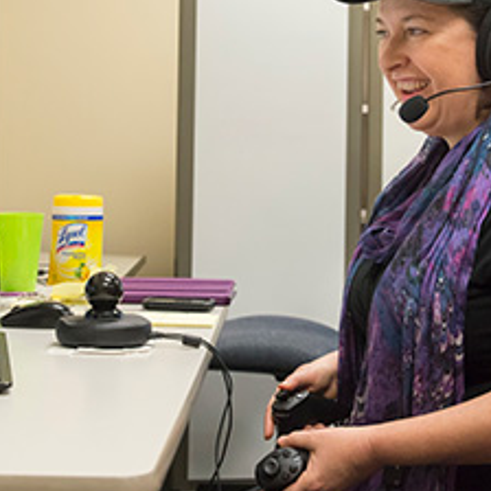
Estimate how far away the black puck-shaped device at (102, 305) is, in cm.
139.0
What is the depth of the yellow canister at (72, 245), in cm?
202.7
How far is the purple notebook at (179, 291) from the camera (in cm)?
200.6
